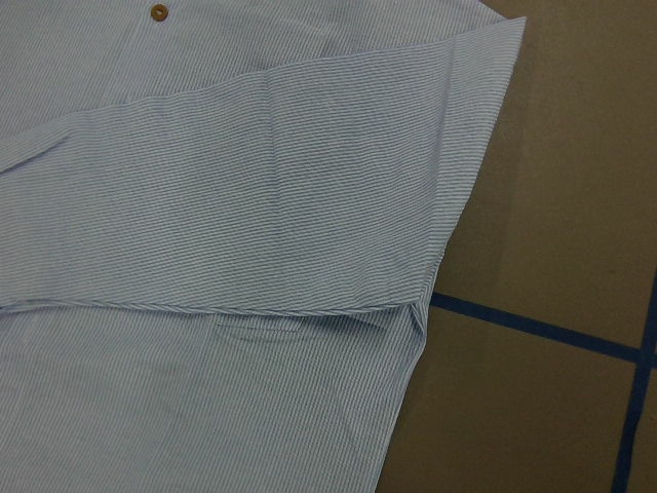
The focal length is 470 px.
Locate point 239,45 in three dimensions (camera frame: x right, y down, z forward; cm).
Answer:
(-6.9, -15.2, 36.3)

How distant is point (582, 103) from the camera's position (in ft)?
1.148

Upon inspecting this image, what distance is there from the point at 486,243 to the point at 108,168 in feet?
0.914

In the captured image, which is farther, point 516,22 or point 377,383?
point 516,22

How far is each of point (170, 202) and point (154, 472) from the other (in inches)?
7.26

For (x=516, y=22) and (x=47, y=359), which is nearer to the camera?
(x=47, y=359)

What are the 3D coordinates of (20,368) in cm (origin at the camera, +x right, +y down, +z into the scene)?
(-21.2, 8.4, 32.4)

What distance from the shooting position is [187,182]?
34.6cm

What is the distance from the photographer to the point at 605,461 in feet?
1.034

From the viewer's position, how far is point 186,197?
34.3 cm

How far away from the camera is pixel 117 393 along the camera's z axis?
0.319 metres

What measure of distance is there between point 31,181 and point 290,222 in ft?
0.633

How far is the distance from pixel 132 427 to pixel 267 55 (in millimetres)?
282

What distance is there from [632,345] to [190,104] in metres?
0.360

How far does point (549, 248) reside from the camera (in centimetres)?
33.6

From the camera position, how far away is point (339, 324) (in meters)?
0.329

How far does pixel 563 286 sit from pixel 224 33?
312mm

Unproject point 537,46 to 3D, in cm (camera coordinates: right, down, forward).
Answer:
(15.6, -14.9, 35.7)

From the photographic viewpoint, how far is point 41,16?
0.371 m

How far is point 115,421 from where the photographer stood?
31.9cm
